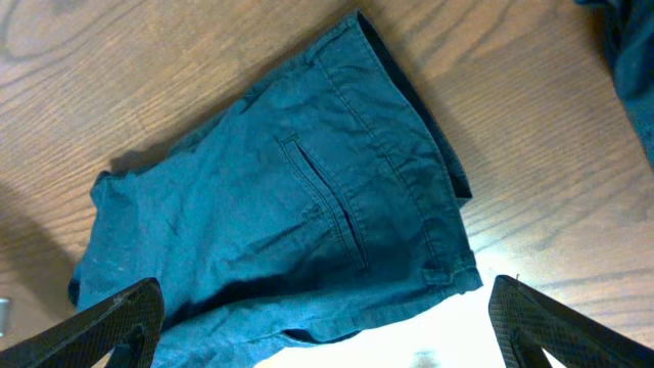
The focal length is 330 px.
In the wrist camera view, aligning the jaws with the dark cloth near (627, 41) takes a move of 0.182 metres to the right and 0.066 metres up.
With respect to the gripper tips, the lateral displacement of the blue fabric near (289, 224) is 0.036 metres to the left.
In the pointing direction, the distance still to close between the jaws and the dark cloth near (627, 41) is 0.145 metres.
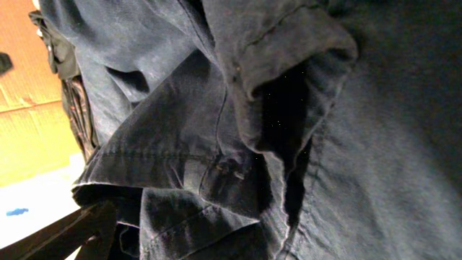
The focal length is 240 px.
In the wrist camera view, aligning the jaws with the dark cloth near (278, 110) takes a move of 0.018 metres to the right and 0.041 metres up.
In the pointing direction, the distance still to close between the jaws and the dark cloth near (278, 110) is 0.009 metres.
